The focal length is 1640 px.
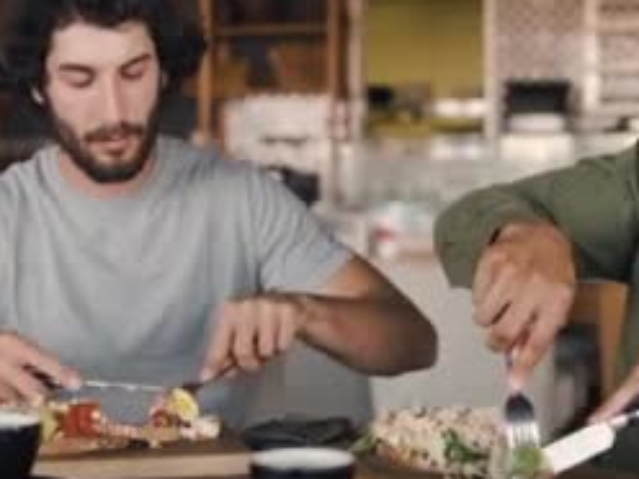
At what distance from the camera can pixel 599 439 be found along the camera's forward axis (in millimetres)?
1779

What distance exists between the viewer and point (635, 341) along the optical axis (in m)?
2.31

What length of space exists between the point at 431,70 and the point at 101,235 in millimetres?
9502

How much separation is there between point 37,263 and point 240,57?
28.5 feet

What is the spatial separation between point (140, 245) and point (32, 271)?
17cm

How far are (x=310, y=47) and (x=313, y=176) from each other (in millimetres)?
1232

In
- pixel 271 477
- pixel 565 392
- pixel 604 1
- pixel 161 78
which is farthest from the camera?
pixel 604 1

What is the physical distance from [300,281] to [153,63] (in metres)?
0.42

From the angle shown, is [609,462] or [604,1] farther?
[604,1]

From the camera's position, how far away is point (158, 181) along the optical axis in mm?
2653

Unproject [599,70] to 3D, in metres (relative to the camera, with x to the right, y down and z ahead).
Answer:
(1.78, -1.07, 10.40)

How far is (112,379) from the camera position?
2490 mm

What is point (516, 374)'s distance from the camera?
1.89m

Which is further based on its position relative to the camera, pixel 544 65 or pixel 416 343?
pixel 544 65

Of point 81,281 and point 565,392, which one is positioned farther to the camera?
point 565,392

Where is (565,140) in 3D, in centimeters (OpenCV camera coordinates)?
(154, -62, 1026)

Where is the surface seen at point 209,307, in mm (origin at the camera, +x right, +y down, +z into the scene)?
(-173, 108, 2597)

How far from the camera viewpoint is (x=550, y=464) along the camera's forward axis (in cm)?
179

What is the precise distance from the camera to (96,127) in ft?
8.25

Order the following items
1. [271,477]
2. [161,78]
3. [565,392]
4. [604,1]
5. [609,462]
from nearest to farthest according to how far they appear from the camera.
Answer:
[271,477] < [609,462] < [161,78] < [565,392] < [604,1]

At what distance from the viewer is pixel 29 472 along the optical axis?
1709 mm

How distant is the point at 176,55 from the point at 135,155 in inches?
12.0

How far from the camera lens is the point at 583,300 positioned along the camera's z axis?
5.01 meters
